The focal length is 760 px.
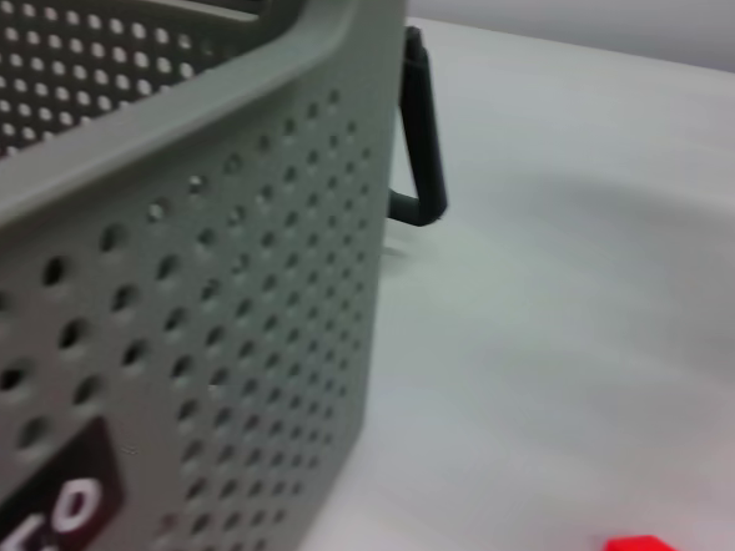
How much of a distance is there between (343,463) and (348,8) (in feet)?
0.499

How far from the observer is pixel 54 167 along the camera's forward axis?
0.088m

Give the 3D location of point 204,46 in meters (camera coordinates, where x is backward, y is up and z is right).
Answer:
(-0.267, 0.080, -0.057)

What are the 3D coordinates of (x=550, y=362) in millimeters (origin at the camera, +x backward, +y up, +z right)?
(-321, -37, 77)

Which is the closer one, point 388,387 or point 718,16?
point 388,387

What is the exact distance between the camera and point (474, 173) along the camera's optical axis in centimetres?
48.1

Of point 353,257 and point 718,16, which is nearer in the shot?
point 353,257

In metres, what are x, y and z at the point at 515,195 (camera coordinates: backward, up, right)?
(-0.457, 0.048, 0.089)

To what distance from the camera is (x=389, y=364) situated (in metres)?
0.314

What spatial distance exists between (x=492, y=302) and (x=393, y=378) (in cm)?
7.6

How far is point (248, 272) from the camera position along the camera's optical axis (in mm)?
146

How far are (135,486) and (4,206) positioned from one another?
6.4 cm

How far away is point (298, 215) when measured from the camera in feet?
0.529

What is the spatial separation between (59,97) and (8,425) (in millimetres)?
236

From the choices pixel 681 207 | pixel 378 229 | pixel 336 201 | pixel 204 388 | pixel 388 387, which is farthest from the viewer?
pixel 681 207

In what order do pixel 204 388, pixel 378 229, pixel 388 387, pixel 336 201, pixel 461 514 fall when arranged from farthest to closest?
pixel 388 387, pixel 461 514, pixel 378 229, pixel 336 201, pixel 204 388

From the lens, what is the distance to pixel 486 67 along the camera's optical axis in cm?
67.3

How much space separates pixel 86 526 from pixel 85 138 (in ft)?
0.201

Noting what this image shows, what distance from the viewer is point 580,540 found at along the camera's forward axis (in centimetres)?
24.3

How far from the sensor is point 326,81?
157 mm

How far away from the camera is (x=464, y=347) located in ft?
1.071

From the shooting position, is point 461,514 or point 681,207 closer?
point 461,514

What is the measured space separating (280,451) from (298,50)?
9.8 cm
